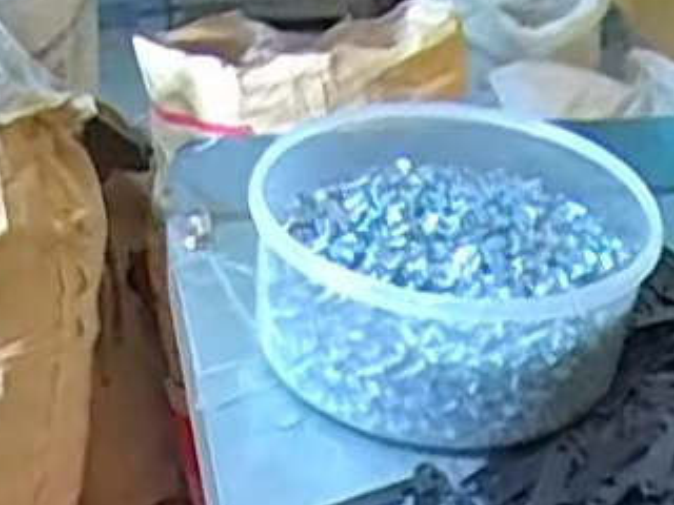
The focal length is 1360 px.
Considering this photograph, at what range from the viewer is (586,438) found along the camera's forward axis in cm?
49.2

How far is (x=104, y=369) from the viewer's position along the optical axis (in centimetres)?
153.0

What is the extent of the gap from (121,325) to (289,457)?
103.5 cm

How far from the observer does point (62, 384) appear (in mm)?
1275

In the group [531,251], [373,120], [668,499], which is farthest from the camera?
[373,120]

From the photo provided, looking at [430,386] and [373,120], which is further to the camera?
[373,120]

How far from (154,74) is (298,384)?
0.953 metres

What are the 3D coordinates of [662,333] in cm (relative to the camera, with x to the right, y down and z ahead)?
(12.9, 3.2, 55.0)

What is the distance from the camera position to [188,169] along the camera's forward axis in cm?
61.9

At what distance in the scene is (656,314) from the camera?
0.560 metres

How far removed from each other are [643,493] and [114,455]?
1157mm

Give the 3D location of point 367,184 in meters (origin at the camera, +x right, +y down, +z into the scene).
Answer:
(0.013, -0.029, 0.570)

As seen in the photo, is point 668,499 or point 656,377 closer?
point 668,499

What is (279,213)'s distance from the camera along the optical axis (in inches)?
21.23

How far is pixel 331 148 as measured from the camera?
0.569 metres

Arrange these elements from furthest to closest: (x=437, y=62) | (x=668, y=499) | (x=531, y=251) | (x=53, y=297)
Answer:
(x=437, y=62) > (x=53, y=297) > (x=531, y=251) > (x=668, y=499)

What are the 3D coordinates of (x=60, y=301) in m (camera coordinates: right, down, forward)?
(-0.254, 0.045, 1.233)

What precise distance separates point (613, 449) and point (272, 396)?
0.127m

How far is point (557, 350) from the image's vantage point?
0.480 m

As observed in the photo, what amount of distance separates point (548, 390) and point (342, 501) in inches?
3.30

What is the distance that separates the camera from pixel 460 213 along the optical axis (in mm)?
544

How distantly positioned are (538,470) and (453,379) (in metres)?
0.044

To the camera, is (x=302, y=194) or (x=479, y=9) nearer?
(x=302, y=194)
